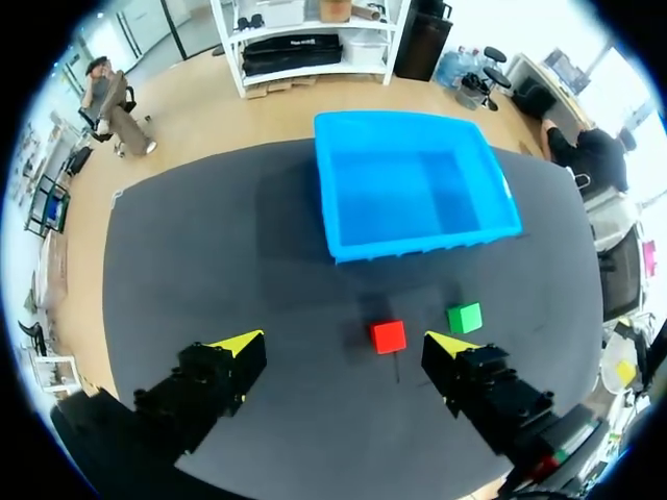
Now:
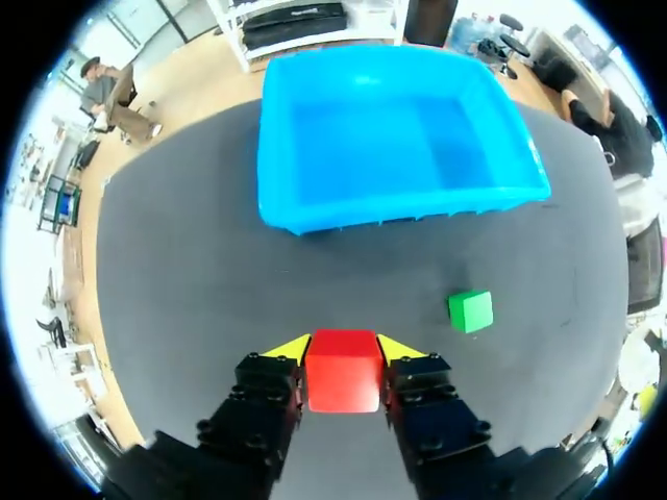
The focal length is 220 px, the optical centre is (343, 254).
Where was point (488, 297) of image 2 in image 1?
[477, 307]
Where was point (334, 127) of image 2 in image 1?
[360, 177]
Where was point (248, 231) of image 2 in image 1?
[291, 259]
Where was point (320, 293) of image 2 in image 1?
[354, 309]
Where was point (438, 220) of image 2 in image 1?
[438, 252]
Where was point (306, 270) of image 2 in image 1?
[343, 291]
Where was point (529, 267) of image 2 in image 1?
[507, 284]
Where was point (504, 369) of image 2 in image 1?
hidden
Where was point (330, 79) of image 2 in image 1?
[360, 136]
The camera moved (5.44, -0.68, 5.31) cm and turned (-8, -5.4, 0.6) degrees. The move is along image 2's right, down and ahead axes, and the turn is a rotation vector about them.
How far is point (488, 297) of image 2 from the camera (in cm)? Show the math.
In image 1: (477, 307)
Lens distortion: too large to triangulate
Estimated depth: about 15.3 cm
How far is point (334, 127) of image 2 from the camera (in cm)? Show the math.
In image 1: (360, 177)
Lens distortion: too large to triangulate
Estimated depth: about 19.6 cm
